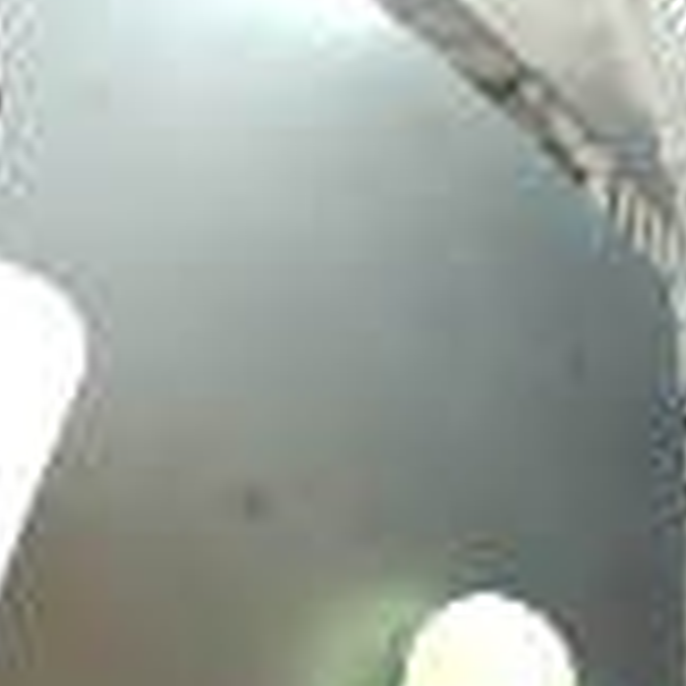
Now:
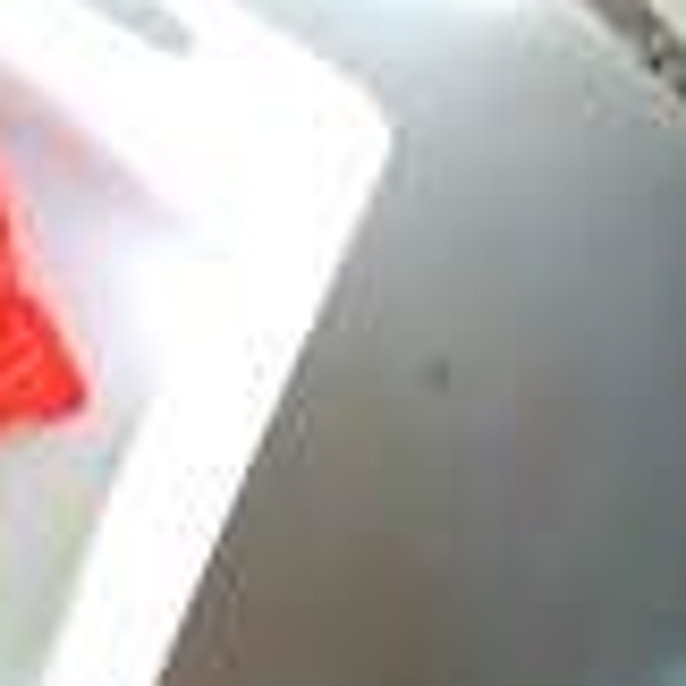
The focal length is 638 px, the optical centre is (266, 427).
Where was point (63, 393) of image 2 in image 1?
out of view
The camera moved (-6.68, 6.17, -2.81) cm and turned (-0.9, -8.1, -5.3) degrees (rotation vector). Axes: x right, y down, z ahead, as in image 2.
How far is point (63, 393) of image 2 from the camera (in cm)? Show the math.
Same point in image 1: out of view, so can't triangulate
Estimated depth ≈ 21.9 cm
